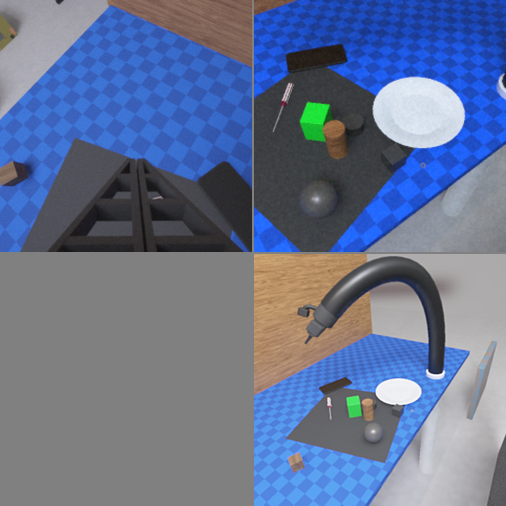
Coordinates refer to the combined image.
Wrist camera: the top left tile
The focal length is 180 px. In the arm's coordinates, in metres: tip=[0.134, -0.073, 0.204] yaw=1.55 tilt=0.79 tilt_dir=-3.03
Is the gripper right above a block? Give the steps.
Block: at (12, 173)
Going straight down, the gripper lands at: (145, 185)
Error right in the picture: about -0.261 m
Error up in the picture: about 0.022 m
Picture right, in the arm's axes = (cos(yaw), sin(yaw)) = (cos(1.55), sin(1.55)) = (0.021, 1.000)
Picture up, in the arm's axes = (-sin(yaw), cos(yaw)) = (-1.000, 0.021)
Move = error right * picture right + error up * picture up = -0.261 * (0.021, 1.000) + 0.022 * (-1.000, 0.021) = (-0.027, -0.261) m
Target = tip + move = (0.134, -0.073) + (-0.027, -0.261) = (0.107, -0.334) m
Distance to move = sqrt((-0.027)^2 + (-0.261)^2) = 0.262 m
Lined up (within 0.02 m)? 0.262 >= 0.02, so no
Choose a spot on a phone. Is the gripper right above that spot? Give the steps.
Phone: at (243, 209)
Going straight down, the gripper lands at: (145, 185)
Error right in the picture: about 0.169 m
Error up in the picture: about -0.040 m
Picture right, in the arm's axes = (cos(yaw), sin(yaw)) = (cos(1.55), sin(1.55)) = (0.021, 1.000)
Picture up, in the arm's axes = (-sin(yaw), cos(yaw)) = (-1.000, 0.021)
Move = error right * picture right + error up * picture up = 0.169 * (0.021, 1.000) + (-0.040) * (-1.000, 0.021) = (0.044, 0.168) m
Target = tip + move = (0.134, -0.073) + (0.044, 0.168) = (0.178, 0.095) m
Distance to move = sqrt(0.044^2 + 0.168^2) = 0.174 m
Lined up (within 0.02 m)? 0.174 >= 0.02, so no
